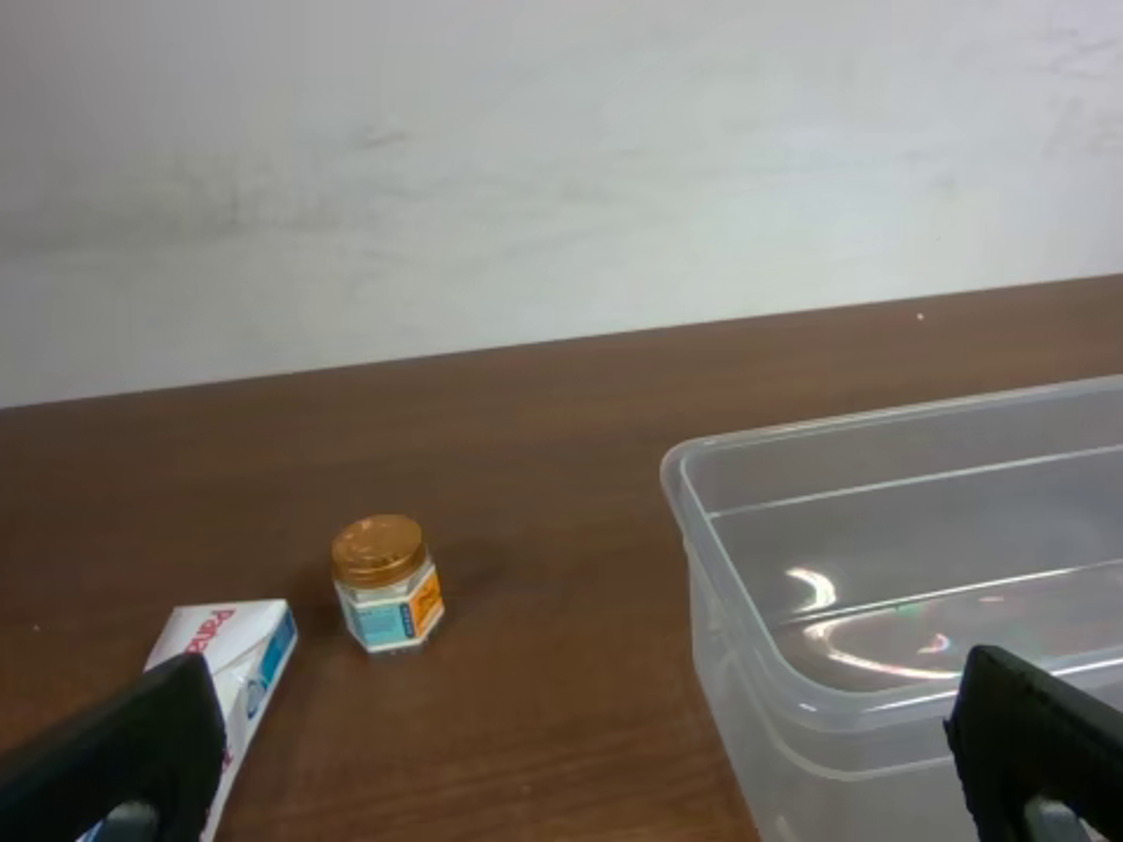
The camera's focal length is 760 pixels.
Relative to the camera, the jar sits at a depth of 318 mm.
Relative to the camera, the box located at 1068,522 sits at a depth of 334 mm.
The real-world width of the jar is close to 40 mm.
